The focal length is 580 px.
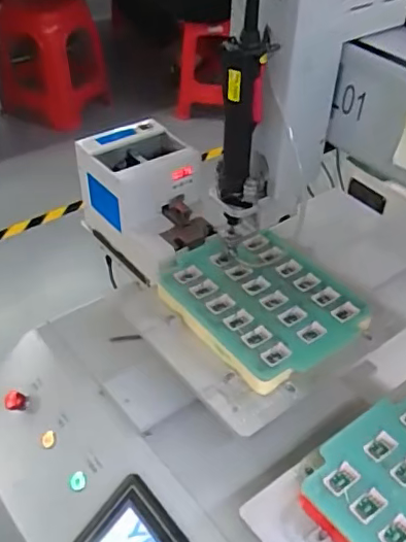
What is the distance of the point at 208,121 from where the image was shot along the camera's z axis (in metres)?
2.698

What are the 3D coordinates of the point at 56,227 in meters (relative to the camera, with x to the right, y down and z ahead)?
(-0.526, -0.154, 2.139)

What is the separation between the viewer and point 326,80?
0.618 m

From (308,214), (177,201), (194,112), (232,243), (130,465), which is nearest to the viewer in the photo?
(130,465)

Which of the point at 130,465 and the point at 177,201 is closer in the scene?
the point at 130,465

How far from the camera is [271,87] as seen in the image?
0.595 meters

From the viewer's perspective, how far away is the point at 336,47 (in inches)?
23.31

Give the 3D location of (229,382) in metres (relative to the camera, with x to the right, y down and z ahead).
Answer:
(0.028, 0.121, 0.622)

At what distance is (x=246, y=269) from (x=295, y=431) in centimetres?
20.0

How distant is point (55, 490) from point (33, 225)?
62.35 inches

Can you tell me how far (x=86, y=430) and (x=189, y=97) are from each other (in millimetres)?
2184

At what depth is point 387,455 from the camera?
1.731 ft

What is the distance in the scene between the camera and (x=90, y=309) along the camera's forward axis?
2.610 feet

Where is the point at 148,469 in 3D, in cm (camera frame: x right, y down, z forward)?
(-5.9, 21.8, 63.3)

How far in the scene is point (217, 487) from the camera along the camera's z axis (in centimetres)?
60.7

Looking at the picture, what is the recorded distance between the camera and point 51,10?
2325mm

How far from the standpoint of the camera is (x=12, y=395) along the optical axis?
2.381ft

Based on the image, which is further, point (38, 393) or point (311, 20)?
point (38, 393)

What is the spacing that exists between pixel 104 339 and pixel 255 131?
12.83 inches

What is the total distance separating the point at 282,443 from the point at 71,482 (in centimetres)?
24.3

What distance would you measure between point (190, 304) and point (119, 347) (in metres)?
0.127

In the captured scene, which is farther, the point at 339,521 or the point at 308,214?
the point at 308,214

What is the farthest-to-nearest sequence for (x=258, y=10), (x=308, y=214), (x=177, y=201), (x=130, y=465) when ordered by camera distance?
1. (x=308, y=214)
2. (x=177, y=201)
3. (x=130, y=465)
4. (x=258, y=10)
